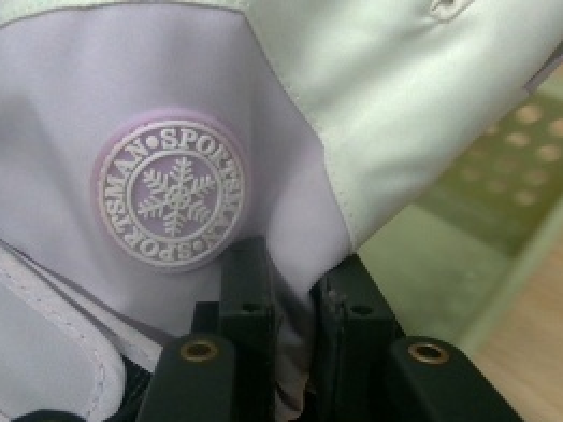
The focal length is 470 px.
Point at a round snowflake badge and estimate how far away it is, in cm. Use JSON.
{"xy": [170, 194], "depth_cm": 8.7}
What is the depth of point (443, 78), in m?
0.08
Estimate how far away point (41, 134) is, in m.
0.08
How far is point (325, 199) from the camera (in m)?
0.09
